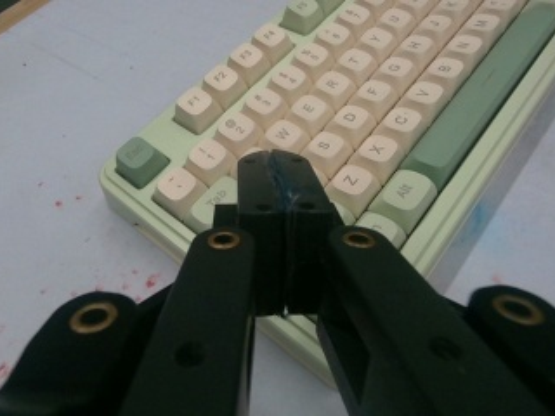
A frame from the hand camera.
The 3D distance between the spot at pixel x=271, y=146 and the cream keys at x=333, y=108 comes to 3.6 centimetres.
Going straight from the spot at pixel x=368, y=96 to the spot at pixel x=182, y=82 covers 13.3 centimetres.
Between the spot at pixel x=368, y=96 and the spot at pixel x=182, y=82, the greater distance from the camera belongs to the spot at pixel x=182, y=82.
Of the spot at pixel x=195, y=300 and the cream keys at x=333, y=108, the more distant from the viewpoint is the cream keys at x=333, y=108.
